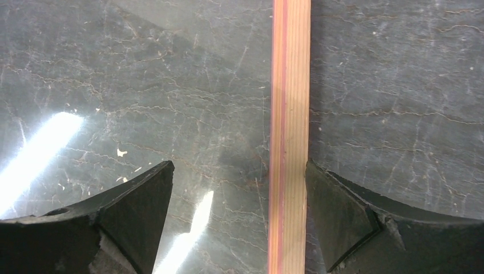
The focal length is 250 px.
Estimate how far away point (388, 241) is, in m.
0.064
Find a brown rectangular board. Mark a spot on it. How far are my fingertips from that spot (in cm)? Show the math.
Where the fingertips would meet: at (238, 165), depth ≈ 15.0 cm
Brown rectangular board: at (291, 19), depth ≈ 16.6 cm
Forward = object depth - fingertip depth = 16.6 - 15.0 = 1.6 cm
Right of the fingertips ≈ 3.6 cm
Down from the fingertips ≈ -9.6 cm
Straight-line distance = √(forward² + right² + down²) = √(1.6² + 3.6² + (-9.6)²) = 10.4 cm
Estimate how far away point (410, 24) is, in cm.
15.3
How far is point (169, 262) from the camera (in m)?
0.201
